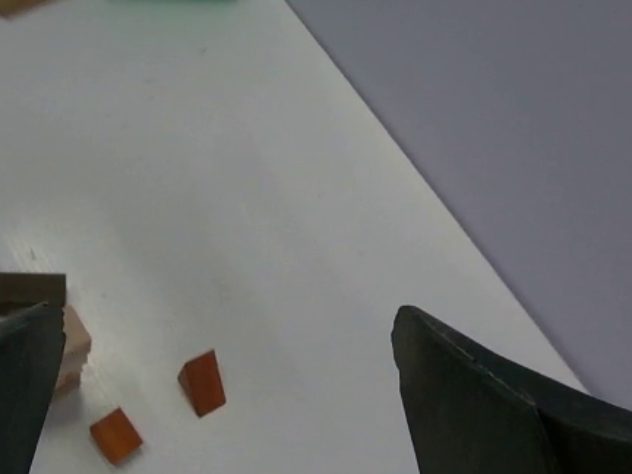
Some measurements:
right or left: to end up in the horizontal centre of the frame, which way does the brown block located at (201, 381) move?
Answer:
Right
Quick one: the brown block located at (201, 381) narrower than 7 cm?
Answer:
Yes
